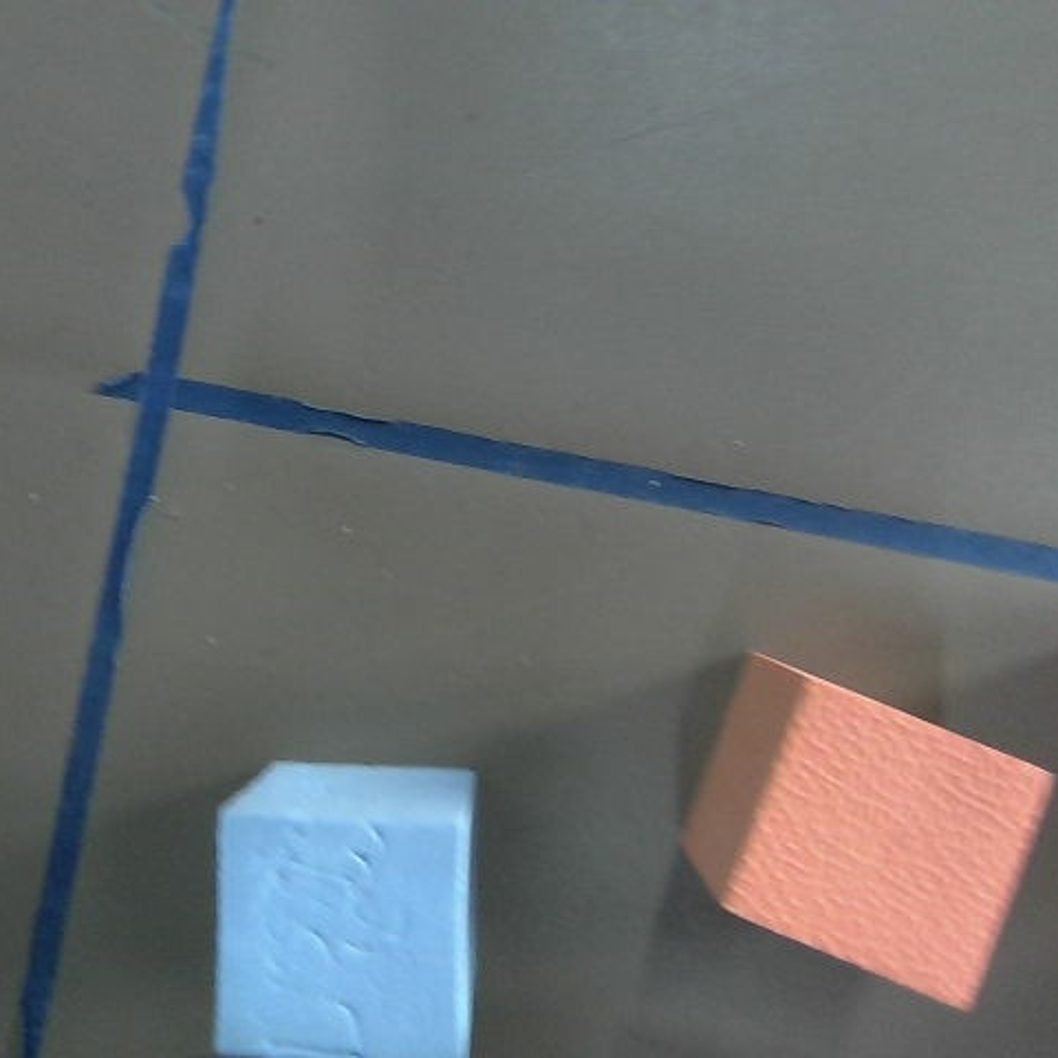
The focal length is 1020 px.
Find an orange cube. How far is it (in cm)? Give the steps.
Location: (856, 827)
Edges: (813, 946), (908, 714)
Size in pixels = sqrt((908 - 813)^2 + (946 - 714)^2) = 251 px
True size: about 5.9 cm
Distance from the camera = focal length * true size / size in pixels = 1020 * 5.9 / 251 = 24.0 cm
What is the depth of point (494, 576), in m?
0.30
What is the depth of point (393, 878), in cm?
24.4
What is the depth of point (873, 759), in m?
0.24
